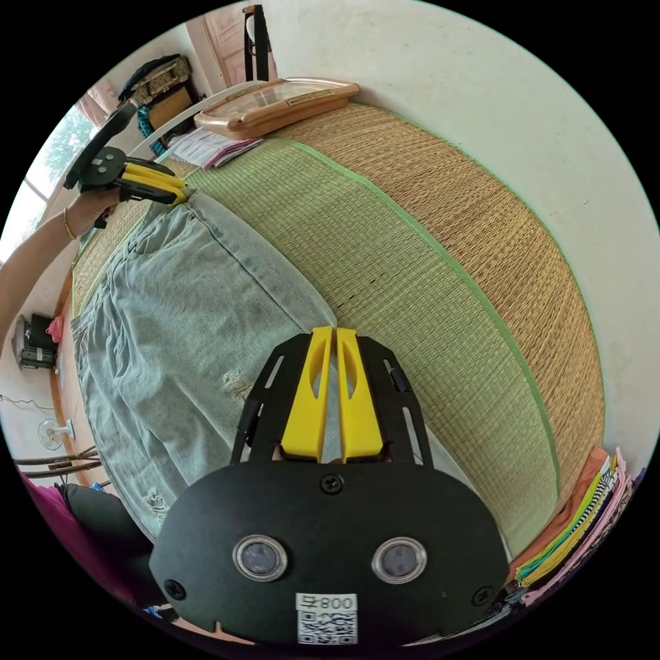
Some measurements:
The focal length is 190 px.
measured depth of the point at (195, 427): 17 centimetres
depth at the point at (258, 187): 23 centimetres
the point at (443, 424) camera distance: 17 centimetres
